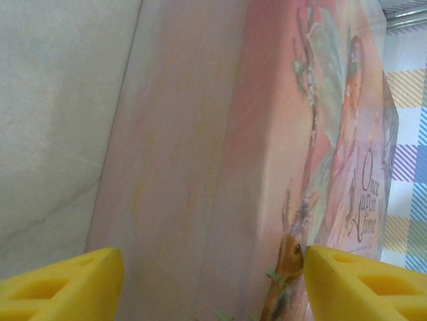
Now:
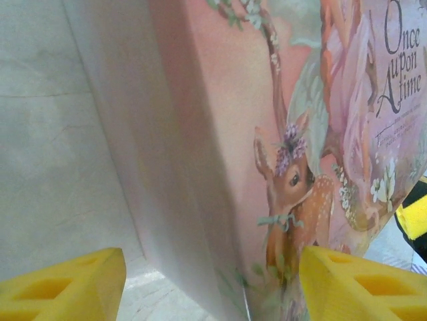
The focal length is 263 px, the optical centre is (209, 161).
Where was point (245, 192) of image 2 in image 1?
moved
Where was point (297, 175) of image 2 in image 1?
moved
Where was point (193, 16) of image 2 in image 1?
moved
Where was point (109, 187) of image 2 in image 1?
out of view
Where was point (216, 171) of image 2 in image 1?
moved
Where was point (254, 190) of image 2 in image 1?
moved
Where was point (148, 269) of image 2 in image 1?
out of view
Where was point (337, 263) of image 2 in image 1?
on the gripper
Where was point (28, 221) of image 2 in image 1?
out of view
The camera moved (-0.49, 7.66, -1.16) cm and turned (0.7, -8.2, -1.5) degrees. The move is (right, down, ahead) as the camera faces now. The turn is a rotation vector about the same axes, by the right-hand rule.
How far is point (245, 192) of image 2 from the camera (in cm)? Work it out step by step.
In image 1: it moved, so can't triangulate
Estimated depth ≈ 7.0 cm
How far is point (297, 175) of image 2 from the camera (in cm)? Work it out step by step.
In image 1: it moved, so can't triangulate
Estimated depth ≈ 8.6 cm
